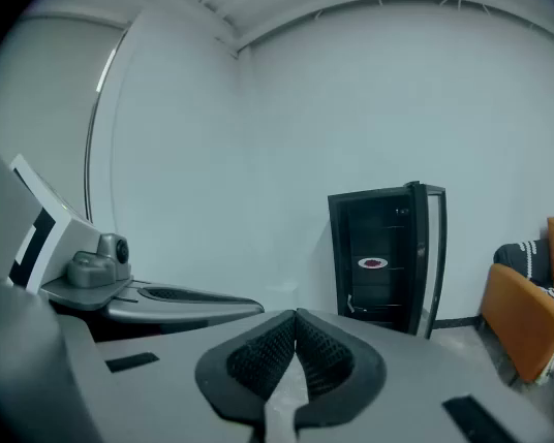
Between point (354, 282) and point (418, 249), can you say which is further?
point (354, 282)

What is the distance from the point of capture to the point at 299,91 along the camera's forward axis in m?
1.041

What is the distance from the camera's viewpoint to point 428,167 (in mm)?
682

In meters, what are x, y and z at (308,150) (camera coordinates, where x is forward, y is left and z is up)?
(1.070, -0.221, 0.521)

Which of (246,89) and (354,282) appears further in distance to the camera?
(246,89)

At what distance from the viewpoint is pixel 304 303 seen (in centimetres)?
122.0

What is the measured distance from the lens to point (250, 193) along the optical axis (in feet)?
4.317

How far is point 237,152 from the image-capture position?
122.1 centimetres

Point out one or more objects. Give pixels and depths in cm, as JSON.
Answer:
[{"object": "plate", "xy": [374, 264], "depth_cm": 72.0}]

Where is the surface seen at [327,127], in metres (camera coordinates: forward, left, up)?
(0.981, -0.339, 0.671)

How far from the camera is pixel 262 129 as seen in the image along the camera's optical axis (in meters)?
1.233

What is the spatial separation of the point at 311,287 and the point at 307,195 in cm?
72.9

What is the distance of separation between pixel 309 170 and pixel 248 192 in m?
0.530

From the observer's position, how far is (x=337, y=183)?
99.8 cm

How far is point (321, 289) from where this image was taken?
113.0 cm

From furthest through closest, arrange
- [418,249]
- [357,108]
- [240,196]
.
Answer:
[240,196] > [357,108] > [418,249]

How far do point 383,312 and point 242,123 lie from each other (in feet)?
6.188

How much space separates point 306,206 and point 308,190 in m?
0.114
